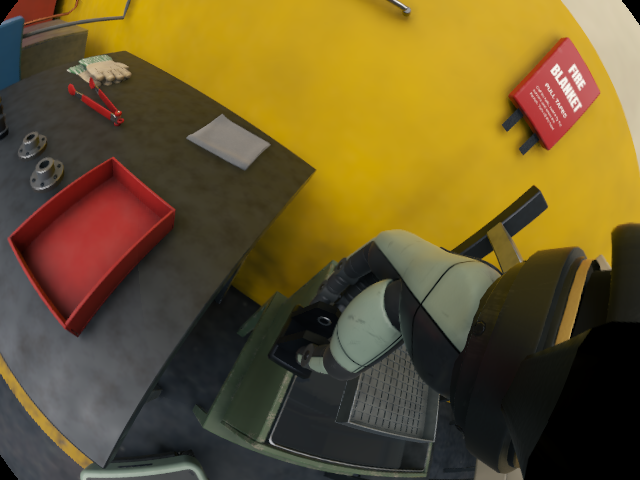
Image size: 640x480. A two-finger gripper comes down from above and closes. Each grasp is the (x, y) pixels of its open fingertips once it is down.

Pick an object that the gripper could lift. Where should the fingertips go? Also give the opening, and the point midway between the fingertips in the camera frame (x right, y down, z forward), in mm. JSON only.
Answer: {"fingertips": [[14, 159], [51, 139]], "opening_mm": 89, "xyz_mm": [-506, -161, 149]}

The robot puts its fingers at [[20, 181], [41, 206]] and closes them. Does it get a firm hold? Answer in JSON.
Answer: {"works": false, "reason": "misses"}

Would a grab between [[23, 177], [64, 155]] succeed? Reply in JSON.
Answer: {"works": false, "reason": "slips"}

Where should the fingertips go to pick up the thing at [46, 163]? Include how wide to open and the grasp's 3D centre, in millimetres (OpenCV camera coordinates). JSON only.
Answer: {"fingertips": [[26, 189], [69, 166]], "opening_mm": 88, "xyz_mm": [-418, -96, 165]}

